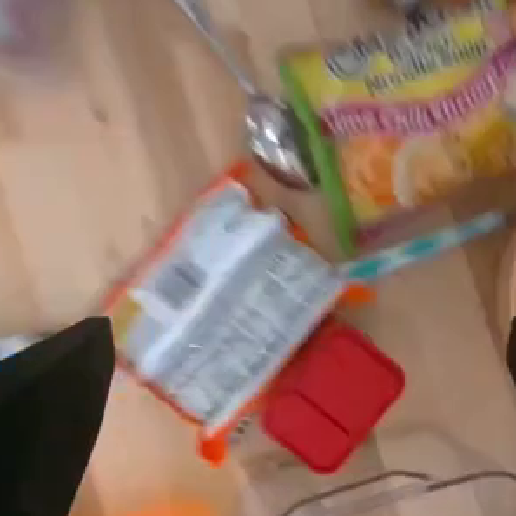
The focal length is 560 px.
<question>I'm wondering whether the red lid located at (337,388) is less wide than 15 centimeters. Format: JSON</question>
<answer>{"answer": true}</answer>
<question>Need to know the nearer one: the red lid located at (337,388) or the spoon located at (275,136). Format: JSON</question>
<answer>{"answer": "red lid"}</answer>
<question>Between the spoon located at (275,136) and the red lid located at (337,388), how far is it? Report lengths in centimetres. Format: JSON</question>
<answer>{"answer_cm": 15.6}</answer>
